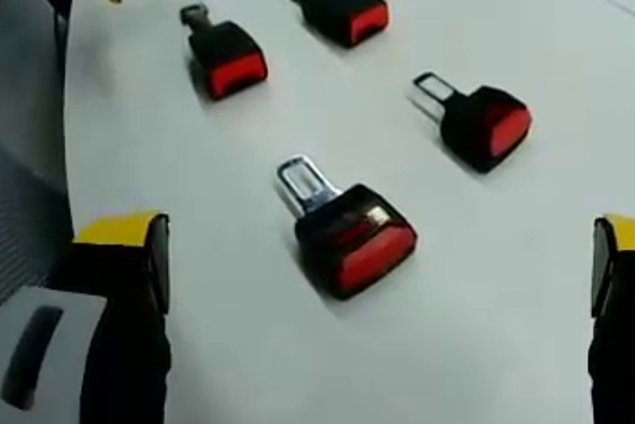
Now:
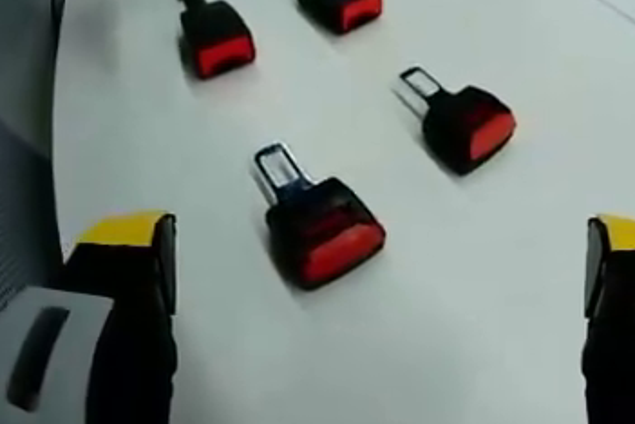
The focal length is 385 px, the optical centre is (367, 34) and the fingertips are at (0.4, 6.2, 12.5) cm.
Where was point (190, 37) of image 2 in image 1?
[201, 59]
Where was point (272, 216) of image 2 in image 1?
[300, 228]
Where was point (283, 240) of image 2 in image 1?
[313, 251]
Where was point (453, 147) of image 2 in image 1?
[472, 147]
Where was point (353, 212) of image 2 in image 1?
[383, 217]
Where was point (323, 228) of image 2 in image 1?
[353, 235]
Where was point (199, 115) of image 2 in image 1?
[215, 134]
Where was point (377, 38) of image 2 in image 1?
[386, 48]
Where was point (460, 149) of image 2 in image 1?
[480, 148]
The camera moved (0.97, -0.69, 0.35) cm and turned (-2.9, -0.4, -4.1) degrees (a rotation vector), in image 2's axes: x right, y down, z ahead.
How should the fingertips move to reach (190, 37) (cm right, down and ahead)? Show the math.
Same point in image 1: (201, 59)
Lens distortion: too large to triangulate
Depth by eye ≈ 27.2 cm
Right of the camera ≈ -13.4 cm
Down from the camera ≈ 0.2 cm
From the fingertips = (right, down, depth) − fingertips = (-13.4, 0.2, 27.2) − (0.4, 6.2, 12.5) = (-13.8, -6.0, 14.7) cm
Between the fingers? no
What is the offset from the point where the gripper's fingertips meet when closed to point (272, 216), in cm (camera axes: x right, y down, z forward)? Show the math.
Same point in image 1: (300, 228)
Lens distortion: too large to triangulate
Depth by eye ≈ 17.5 cm
Right of the camera ≈ -4.8 cm
Down from the camera ≈ 9.2 cm
From the fingertips = (right, down, depth) − fingertips = (-4.8, 9.2, 17.5) − (0.4, 6.2, 12.5) = (-5.2, 3.0, 5.0) cm
Between the fingers? no
